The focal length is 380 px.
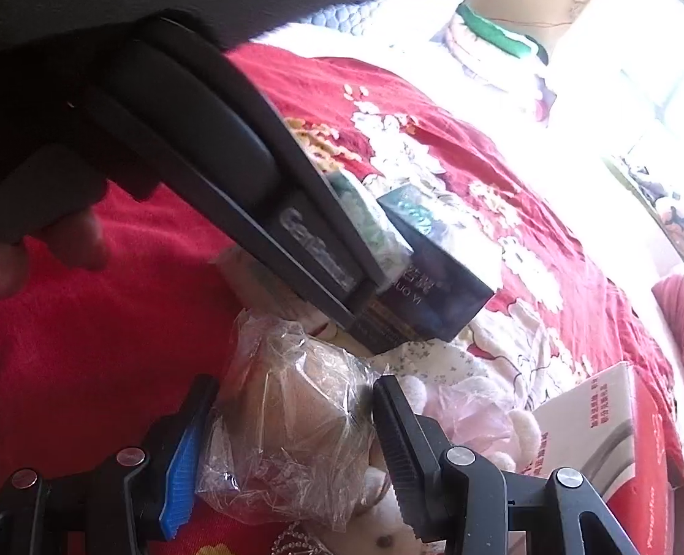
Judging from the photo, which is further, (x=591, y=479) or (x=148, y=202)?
(x=148, y=202)

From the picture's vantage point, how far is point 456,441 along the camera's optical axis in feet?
0.381

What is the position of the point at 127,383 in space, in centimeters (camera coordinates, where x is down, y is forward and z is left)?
(3.7, 11.2, 7.3)

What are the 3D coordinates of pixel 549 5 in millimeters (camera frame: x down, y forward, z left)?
(-1886, 1840, -1522)

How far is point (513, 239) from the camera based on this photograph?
0.394 m

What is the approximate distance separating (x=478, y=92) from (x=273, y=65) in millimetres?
1241

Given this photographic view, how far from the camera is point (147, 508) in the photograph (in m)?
0.058

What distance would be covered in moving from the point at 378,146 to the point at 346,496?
34.7cm

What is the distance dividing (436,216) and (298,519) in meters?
0.151

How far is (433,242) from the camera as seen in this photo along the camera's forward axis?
0.159 meters

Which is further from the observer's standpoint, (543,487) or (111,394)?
(111,394)

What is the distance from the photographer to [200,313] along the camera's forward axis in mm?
147

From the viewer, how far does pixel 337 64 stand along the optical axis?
496 mm

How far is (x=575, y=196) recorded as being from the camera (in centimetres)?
96.1

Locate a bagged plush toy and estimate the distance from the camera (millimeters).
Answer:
(300, 417), 95 millimeters

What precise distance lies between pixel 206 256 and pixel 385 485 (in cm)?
12.5

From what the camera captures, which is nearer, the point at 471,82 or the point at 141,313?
the point at 141,313

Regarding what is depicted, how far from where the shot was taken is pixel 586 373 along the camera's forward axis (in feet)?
0.952
